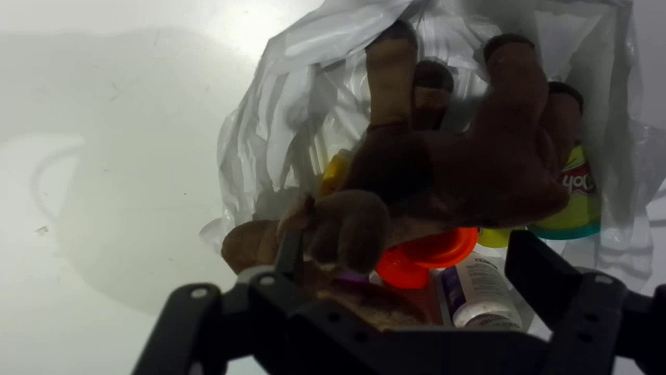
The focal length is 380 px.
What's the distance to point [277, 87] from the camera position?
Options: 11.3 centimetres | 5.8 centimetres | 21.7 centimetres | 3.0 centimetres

21.7 centimetres

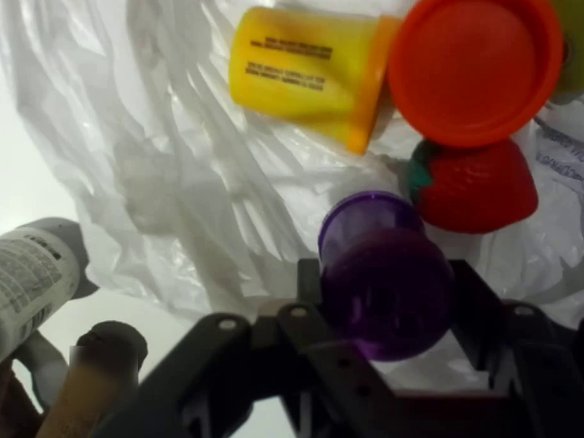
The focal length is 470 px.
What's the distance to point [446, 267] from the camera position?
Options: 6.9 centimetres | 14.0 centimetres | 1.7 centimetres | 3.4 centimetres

14.0 centimetres

